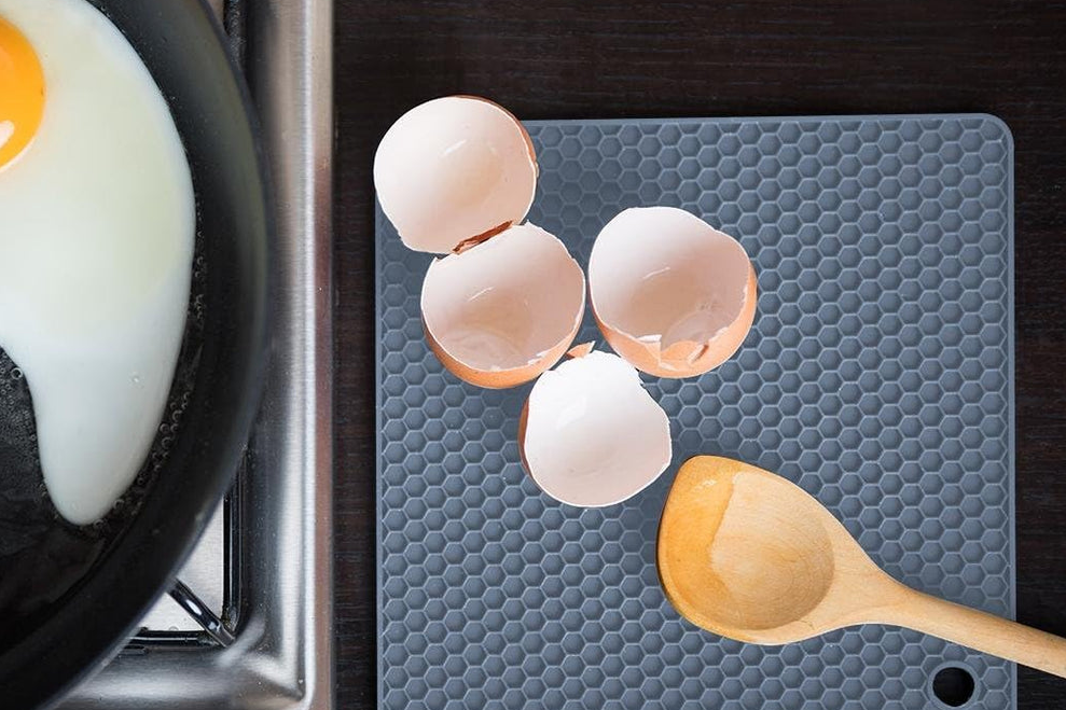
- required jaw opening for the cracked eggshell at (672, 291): 43 mm
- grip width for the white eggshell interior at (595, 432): 41 mm
